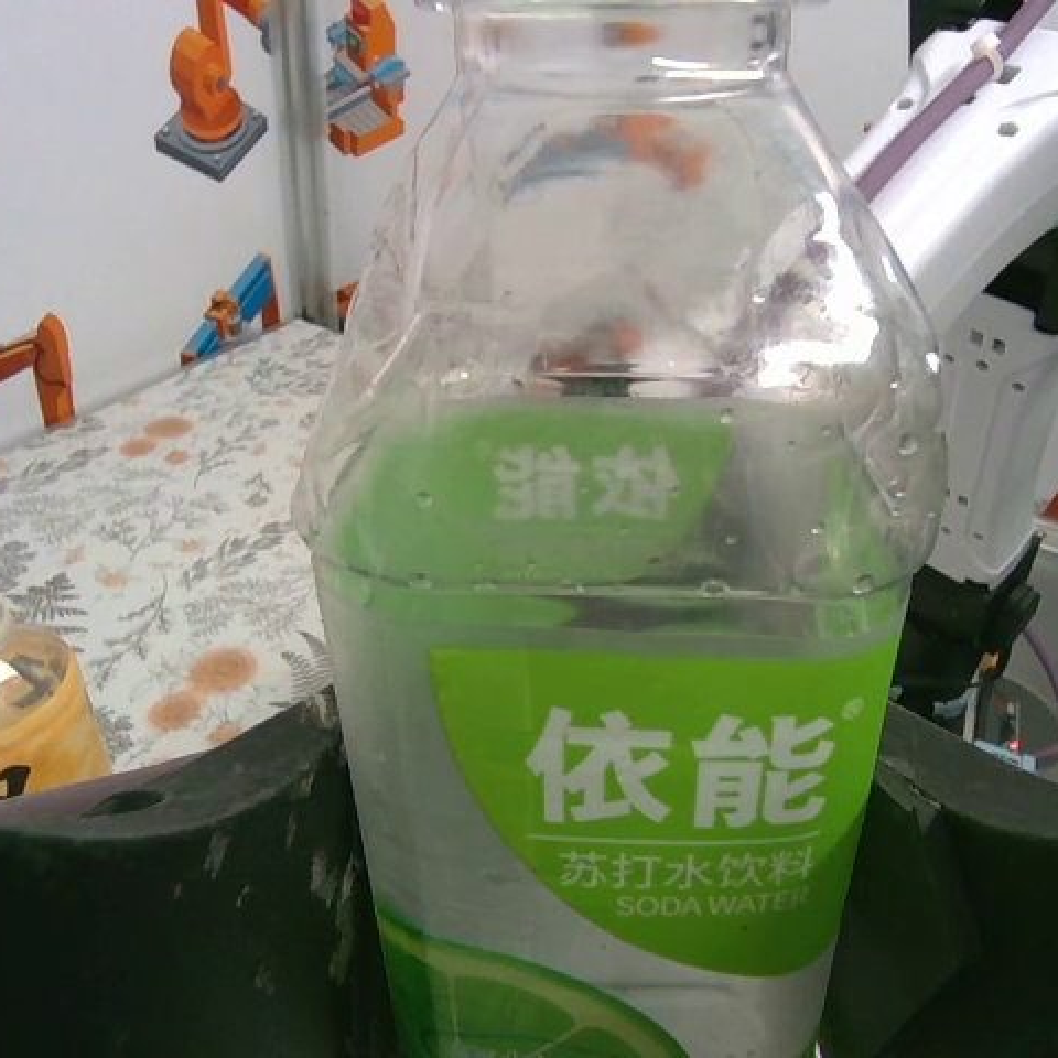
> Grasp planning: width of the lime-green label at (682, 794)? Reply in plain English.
For the lime-green label at (682, 794), the width is 3.8 centimetres.
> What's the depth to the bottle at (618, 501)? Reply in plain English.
Looking through the camera, the bottle at (618, 501) is about 7.4 centimetres away.
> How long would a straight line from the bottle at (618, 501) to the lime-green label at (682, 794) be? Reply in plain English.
A string stretched from the bottle at (618, 501) to the lime-green label at (682, 794) would measure 3.0 centimetres.
